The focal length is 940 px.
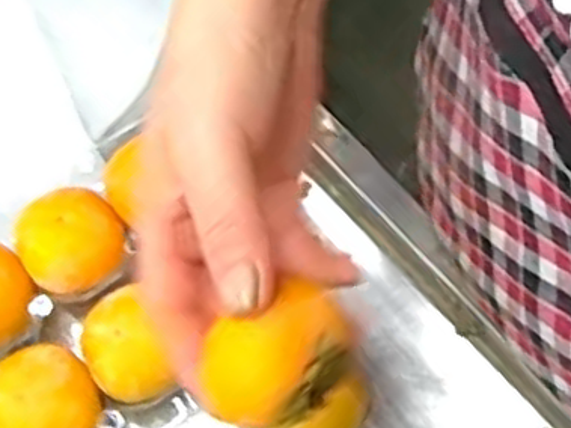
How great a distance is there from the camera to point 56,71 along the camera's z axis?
56.3cm

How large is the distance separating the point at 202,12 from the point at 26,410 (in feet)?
0.69

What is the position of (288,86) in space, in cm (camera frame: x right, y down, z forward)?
(0.1, -4.4, 33.4)

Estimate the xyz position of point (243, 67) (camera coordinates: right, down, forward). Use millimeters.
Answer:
(-14, -48, 314)

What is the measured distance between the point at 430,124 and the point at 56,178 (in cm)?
20.8

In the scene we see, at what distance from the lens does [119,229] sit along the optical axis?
47.8 centimetres

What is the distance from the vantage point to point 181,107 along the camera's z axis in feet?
1.02

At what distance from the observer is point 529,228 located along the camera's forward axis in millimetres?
348

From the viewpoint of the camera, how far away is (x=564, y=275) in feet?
1.12

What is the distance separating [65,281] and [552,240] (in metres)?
0.24

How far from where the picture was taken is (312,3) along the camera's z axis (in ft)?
1.14

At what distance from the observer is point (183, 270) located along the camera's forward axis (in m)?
0.34

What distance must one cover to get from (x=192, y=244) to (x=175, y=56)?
6.7 cm

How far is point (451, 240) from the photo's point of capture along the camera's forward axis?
1.376ft

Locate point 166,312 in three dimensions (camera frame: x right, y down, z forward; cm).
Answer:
(-4.4, 3.6, 34.4)

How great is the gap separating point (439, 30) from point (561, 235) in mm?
110

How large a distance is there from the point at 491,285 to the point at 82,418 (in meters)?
0.20

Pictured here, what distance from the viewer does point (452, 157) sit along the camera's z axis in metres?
0.39
